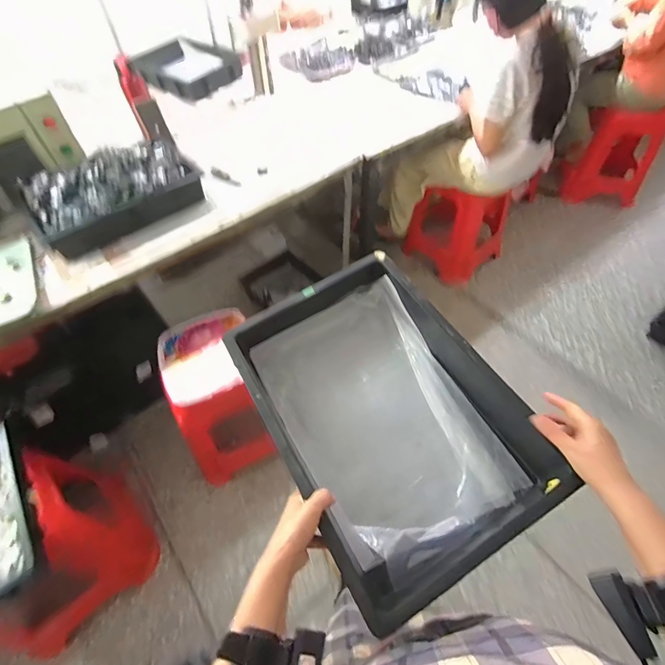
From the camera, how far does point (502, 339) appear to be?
1.626 meters

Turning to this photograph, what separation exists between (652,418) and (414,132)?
4.377ft

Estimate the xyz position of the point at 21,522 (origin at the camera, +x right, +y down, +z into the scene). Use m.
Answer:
(-0.626, 0.381, 0.763)

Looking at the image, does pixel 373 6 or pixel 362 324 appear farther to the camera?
pixel 373 6

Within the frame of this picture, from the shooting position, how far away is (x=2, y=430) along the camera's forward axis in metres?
0.874

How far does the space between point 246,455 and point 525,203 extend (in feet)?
5.885

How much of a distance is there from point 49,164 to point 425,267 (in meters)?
1.465

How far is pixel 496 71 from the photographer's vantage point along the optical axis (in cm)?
117.3

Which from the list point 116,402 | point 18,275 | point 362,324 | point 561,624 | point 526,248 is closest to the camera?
point 362,324

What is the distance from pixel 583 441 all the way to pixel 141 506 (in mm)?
1355

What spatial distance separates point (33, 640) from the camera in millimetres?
1058

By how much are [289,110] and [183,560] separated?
1.639 m

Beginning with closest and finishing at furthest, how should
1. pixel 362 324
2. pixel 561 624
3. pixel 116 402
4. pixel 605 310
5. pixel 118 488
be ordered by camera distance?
pixel 362 324 → pixel 561 624 → pixel 118 488 → pixel 116 402 → pixel 605 310

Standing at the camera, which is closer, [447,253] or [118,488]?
[118,488]

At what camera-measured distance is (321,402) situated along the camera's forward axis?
0.631 m

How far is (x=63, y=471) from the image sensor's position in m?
1.096

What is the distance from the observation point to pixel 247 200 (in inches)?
43.14

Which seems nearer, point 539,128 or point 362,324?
point 362,324

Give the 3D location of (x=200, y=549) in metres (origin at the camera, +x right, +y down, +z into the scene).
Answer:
(-0.418, 0.685, 1.200)

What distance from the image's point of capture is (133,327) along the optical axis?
1493mm

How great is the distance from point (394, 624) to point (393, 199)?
5.430 ft

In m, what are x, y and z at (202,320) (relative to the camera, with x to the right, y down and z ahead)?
(-0.379, -0.034, 1.109)

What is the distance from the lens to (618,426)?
1410 mm
